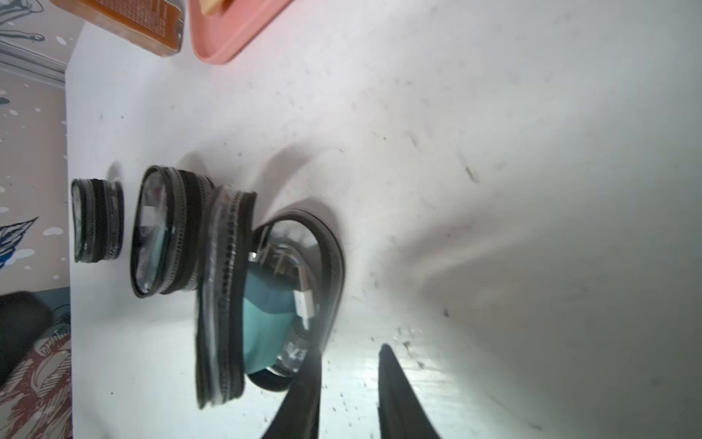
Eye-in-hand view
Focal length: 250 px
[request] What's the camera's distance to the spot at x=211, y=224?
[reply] 0.108 m.
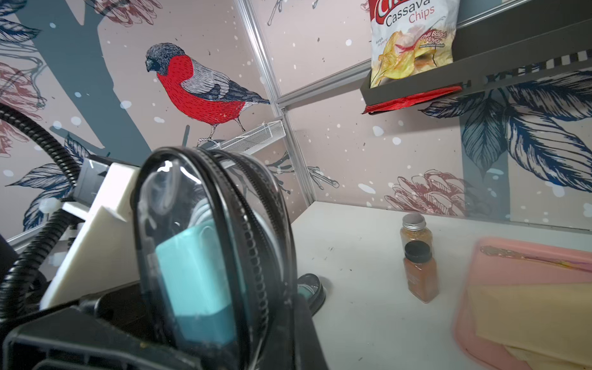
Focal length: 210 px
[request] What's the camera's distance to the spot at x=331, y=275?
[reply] 0.560 m.
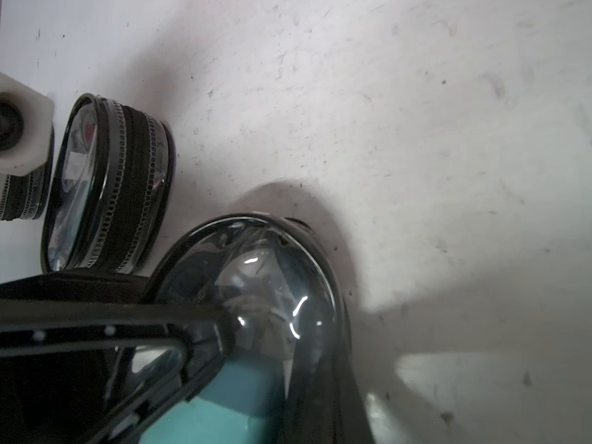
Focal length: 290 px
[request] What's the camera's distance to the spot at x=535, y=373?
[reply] 0.070 m.
